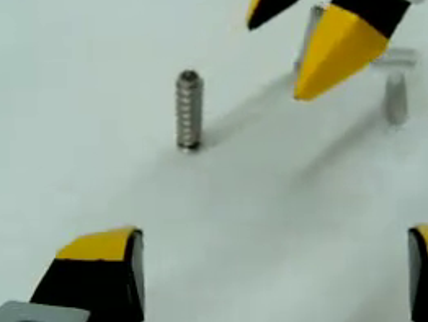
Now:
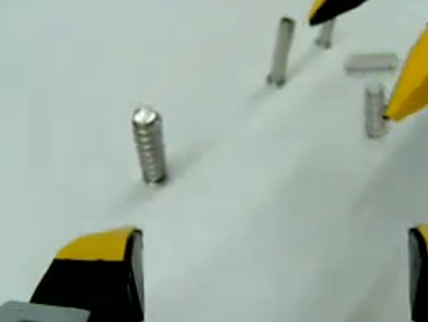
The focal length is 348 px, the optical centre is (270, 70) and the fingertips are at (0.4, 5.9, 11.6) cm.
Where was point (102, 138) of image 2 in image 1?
[126, 114]
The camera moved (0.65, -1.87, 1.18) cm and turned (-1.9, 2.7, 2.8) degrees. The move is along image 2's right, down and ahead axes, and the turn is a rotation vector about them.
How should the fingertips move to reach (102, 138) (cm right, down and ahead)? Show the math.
Match in image 1: (126, 114)
Lens distortion: too large to triangulate
Estimated depth ≈ 21.2 cm
Right of the camera ≈ -11.4 cm
Down from the camera ≈ 4.6 cm
From the fingertips = (right, down, depth) − fingertips = (-11.4, 4.6, 21.2) − (0.4, 5.9, 11.6) = (-11.8, -1.3, 9.6) cm
Between the fingers? no
